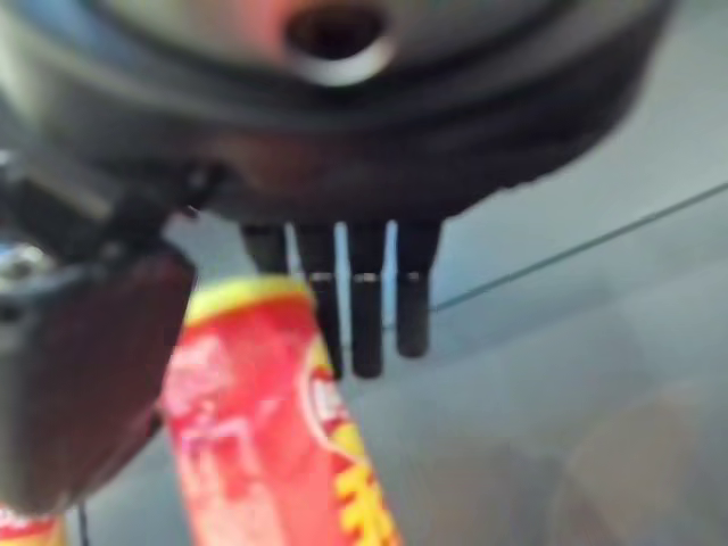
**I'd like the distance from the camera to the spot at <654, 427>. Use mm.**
195 mm

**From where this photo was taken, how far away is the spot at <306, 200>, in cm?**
6.9 cm

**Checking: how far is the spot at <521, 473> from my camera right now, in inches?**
8.6 in

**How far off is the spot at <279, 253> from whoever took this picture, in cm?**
12.4 cm

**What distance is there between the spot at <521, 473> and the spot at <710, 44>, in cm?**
31.6 cm

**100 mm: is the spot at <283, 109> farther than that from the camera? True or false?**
False

